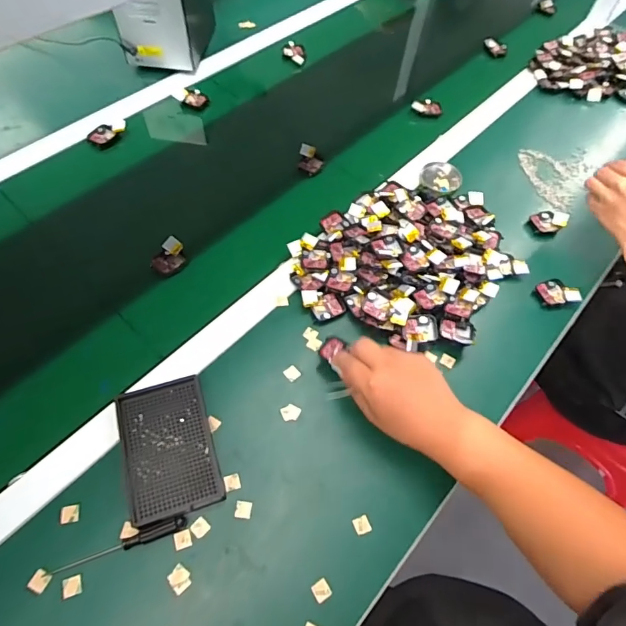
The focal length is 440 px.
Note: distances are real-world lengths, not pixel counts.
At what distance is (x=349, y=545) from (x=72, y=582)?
264 mm

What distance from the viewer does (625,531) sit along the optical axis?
356mm

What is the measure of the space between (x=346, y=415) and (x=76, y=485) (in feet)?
0.97

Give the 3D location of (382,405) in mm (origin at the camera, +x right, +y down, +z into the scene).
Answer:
(68, 91, 429)

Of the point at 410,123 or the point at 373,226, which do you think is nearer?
the point at 373,226

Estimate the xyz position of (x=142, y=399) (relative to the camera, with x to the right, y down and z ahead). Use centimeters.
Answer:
(-19.1, 9.7, 49.0)

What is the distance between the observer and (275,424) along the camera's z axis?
1.625 ft

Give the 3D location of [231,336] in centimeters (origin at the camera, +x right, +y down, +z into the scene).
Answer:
(-10.4, 3.0, 55.8)

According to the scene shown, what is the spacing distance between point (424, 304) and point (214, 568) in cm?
37.9

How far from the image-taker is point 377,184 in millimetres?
708

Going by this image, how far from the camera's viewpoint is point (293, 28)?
0.98 m

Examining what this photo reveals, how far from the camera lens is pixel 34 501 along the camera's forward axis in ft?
1.44

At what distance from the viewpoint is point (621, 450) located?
33.90 inches

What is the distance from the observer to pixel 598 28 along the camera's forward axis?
37.65 inches

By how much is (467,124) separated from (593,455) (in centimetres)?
70.5

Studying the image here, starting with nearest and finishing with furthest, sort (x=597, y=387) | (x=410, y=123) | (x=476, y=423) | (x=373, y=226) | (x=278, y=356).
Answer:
(x=476, y=423), (x=278, y=356), (x=373, y=226), (x=597, y=387), (x=410, y=123)

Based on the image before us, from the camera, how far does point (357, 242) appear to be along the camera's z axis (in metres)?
0.59

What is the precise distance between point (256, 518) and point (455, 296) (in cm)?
36.3

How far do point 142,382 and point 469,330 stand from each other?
407mm

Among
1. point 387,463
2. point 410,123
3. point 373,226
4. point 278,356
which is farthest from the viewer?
point 410,123

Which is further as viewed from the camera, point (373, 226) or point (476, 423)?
point (373, 226)

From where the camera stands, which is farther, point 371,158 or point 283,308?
point 371,158

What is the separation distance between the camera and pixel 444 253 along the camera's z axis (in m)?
0.58
